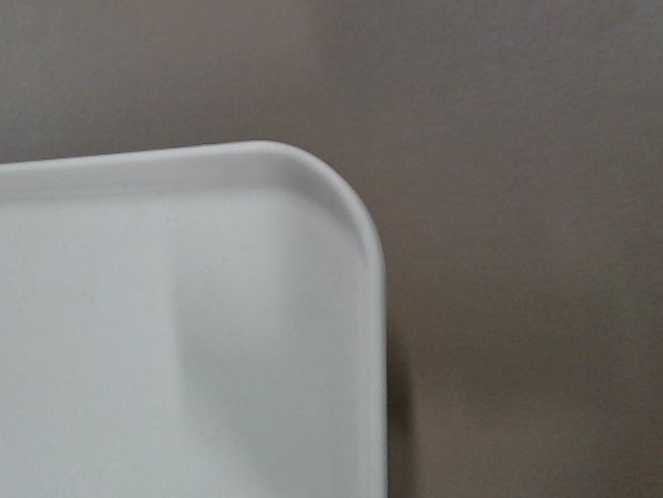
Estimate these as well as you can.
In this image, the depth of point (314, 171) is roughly 7.7 in.
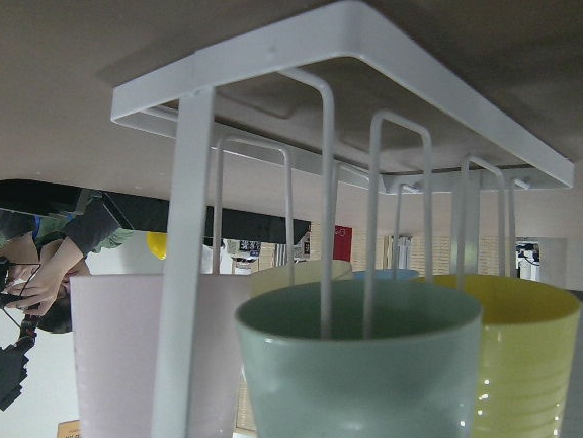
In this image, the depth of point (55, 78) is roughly 7.7 in.
